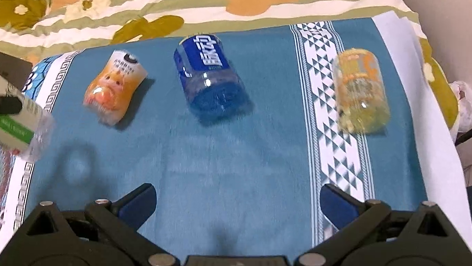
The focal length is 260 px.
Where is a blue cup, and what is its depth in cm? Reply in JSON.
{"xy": [212, 76], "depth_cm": 25.5}
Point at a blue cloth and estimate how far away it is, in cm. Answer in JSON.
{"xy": [233, 162], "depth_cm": 27.4}
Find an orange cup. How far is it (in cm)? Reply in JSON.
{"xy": [114, 89], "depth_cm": 28.0}
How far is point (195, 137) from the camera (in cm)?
29.2
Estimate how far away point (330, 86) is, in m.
0.304
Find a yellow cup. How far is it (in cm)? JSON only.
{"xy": [360, 91], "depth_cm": 23.4}
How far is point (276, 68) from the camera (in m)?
0.325
